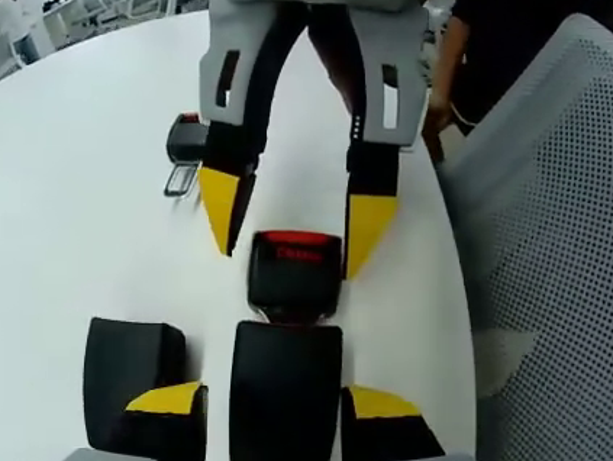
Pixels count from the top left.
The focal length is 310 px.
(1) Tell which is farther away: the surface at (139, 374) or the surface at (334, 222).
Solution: The surface at (334, 222).
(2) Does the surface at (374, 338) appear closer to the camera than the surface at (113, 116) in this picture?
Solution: Yes.
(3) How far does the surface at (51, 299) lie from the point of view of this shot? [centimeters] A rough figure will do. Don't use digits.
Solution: Seventeen centimetres.
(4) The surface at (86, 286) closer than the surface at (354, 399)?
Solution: No.
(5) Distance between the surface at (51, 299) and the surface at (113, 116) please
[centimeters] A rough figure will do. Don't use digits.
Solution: Twenty-two centimetres.
